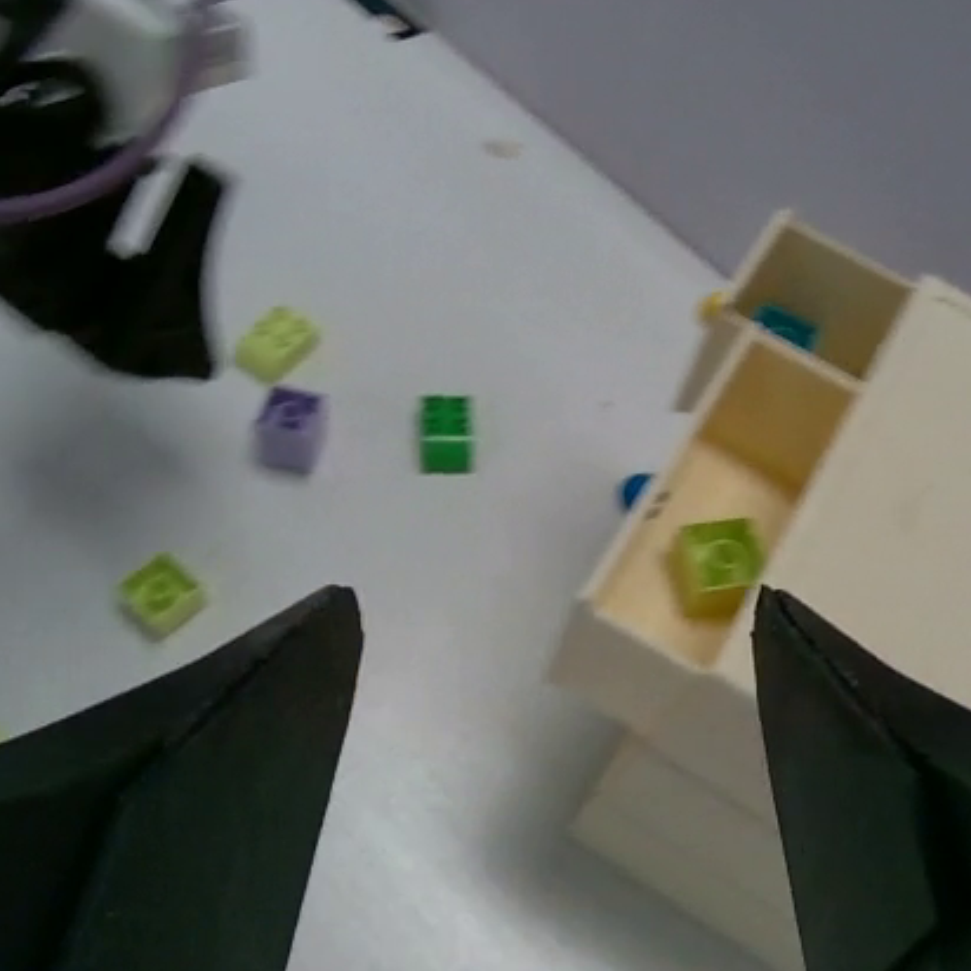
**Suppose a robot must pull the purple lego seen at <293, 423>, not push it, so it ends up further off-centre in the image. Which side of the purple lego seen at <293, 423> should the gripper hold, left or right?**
Left.

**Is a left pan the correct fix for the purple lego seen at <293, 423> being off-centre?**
Yes.

